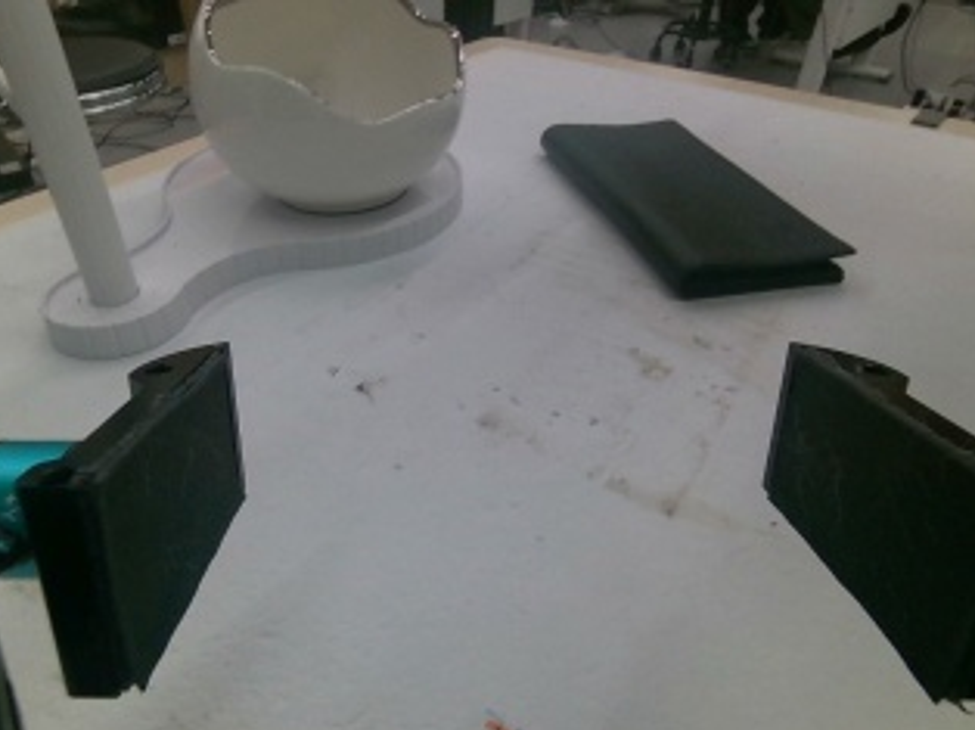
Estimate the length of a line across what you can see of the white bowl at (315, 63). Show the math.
Physical size: about 12.3 cm
Edge pixels: (197, 105), (461, 105)
Size in pixels = 461 - 197 = 264 px
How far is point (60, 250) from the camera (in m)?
0.34
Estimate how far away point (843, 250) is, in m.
0.32
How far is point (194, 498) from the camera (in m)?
0.09
